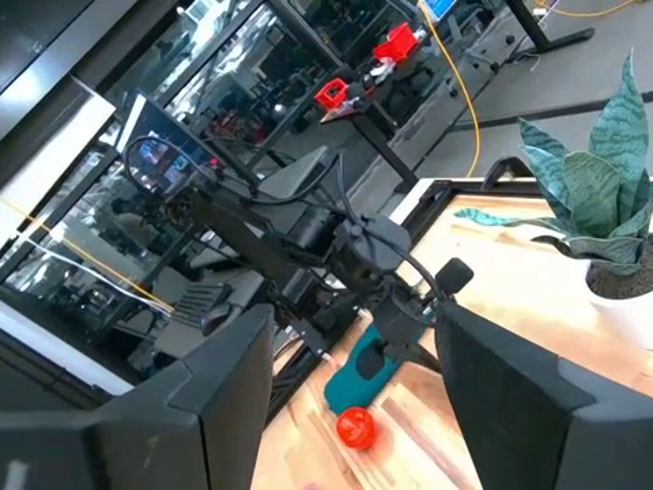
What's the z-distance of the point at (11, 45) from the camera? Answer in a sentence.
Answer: The point at (11, 45) appears at a camera distance of 299.2 centimeters.
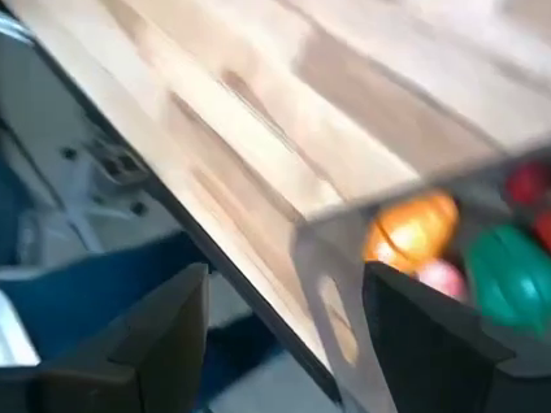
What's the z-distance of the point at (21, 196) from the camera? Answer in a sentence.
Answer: The point at (21, 196) appears at a camera distance of 148.4 centimeters.
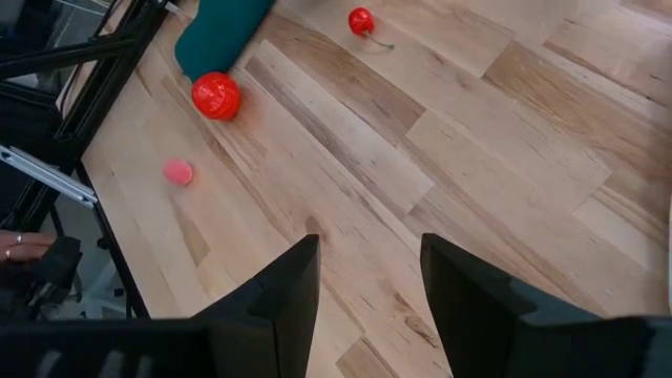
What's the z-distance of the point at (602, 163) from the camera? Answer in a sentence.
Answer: The point at (602, 163) appears at a camera distance of 22.3 centimeters.
